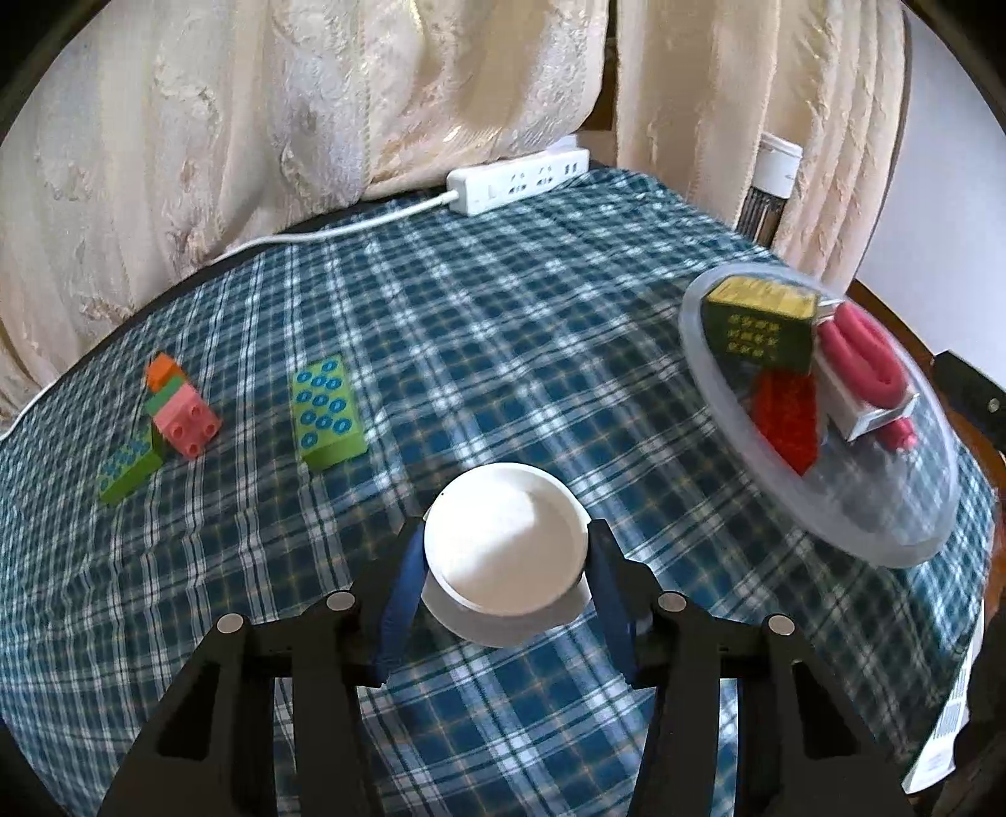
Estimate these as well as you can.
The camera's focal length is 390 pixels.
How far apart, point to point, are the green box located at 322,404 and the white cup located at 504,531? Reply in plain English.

My estimate is 0.12m.

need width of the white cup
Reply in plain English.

0.05m wide.

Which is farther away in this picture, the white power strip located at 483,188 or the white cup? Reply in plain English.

The white power strip, by depth.

